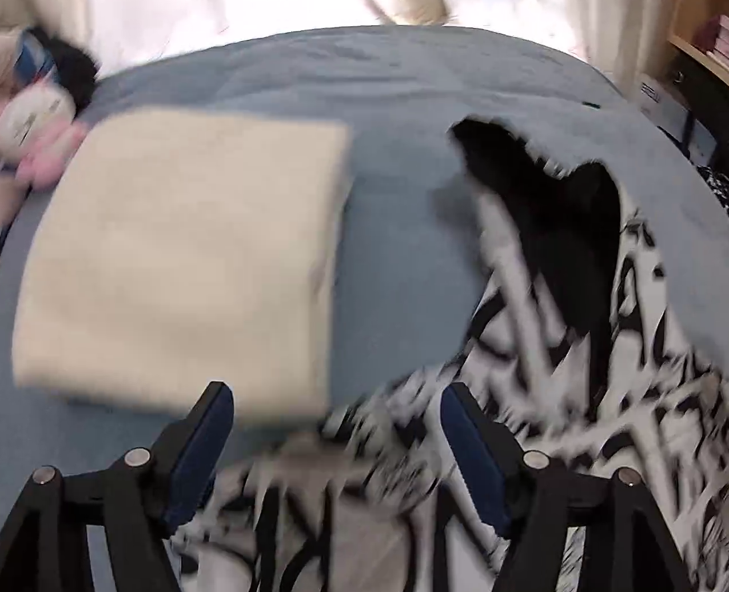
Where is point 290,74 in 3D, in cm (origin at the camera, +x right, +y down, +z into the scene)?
(-12.9, -41.2, 55.8)

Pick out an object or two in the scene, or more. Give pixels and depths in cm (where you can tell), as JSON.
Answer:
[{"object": "folded cream garment", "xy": [186, 266], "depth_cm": 23.6}, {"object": "black-and-white graffiti-print hooded jacket", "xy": [592, 426], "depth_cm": 24.6}, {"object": "plush toy", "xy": [38, 128]}]

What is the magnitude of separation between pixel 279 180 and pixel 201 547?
29.7 centimetres

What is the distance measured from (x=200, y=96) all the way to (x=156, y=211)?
1.394ft

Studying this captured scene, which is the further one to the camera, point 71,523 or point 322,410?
point 322,410

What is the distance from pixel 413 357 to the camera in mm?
281

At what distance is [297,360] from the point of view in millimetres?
226

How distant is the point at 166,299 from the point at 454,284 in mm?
241

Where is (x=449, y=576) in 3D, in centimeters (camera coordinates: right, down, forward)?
(6.6, 19.9, 19.2)

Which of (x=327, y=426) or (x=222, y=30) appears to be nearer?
(x=327, y=426)

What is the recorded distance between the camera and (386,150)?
16.45 inches

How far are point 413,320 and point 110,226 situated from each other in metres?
0.275

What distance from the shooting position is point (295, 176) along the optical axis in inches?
11.02

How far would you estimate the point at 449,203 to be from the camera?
0.372m

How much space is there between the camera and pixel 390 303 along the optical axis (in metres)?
0.309

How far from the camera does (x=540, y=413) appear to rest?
0.251 meters

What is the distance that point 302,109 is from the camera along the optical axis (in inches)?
18.84

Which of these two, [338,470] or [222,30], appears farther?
[222,30]
